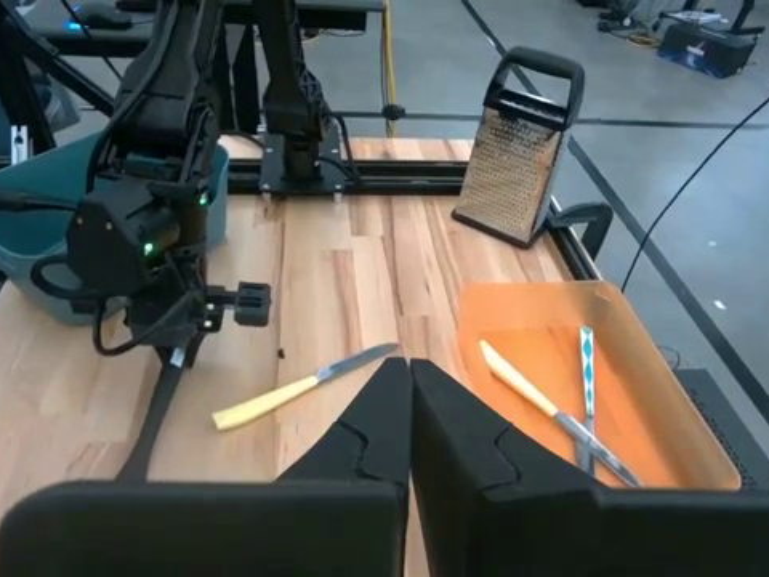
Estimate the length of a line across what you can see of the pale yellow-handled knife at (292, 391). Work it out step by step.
True size ≈ 21.1 cm
Edges: (215, 424), (396, 348)
Apparent size = √((396 − 215)² + (424 − 348)²) = 196 px
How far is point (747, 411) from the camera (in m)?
1.63
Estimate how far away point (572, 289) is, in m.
0.60
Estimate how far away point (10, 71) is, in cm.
63.7
